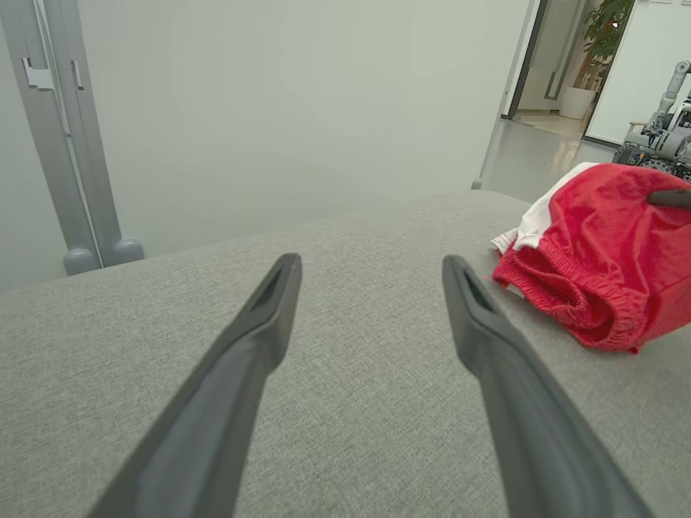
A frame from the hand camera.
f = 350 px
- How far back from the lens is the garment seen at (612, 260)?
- roughly 26.9 cm
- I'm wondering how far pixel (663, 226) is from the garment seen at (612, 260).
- roughly 4.7 cm
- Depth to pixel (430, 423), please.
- roughly 19.7 cm
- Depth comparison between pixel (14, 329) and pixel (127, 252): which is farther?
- pixel (127, 252)
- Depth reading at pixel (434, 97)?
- roughly 82.4 cm
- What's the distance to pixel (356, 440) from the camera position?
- roughly 18.5 cm
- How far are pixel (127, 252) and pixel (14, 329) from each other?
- roughly 37.9 cm
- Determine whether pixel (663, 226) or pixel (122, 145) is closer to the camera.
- pixel (663, 226)
